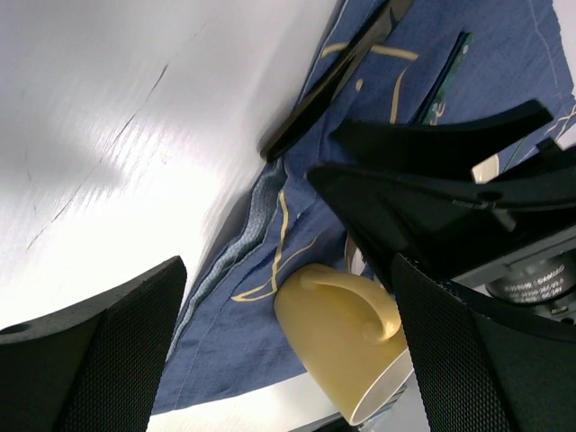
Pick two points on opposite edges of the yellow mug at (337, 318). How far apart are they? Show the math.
Physical size ≈ 12.5 cm
Endpoints: (299, 270), (394, 392)
Apparent size = sqrt((394 - 299)^2 + (392 - 270)^2) = 155 px
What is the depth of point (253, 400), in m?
0.36
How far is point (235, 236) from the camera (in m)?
0.22
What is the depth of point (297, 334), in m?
0.27
